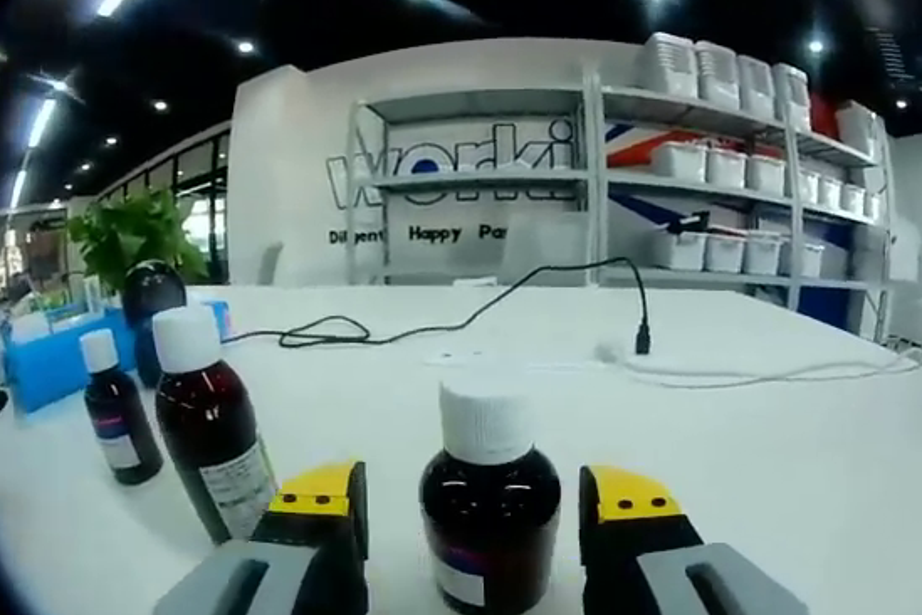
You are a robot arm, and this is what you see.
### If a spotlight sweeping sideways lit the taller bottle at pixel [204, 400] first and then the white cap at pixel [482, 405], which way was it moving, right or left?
right

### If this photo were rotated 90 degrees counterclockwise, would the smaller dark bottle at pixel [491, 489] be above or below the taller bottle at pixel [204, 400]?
above

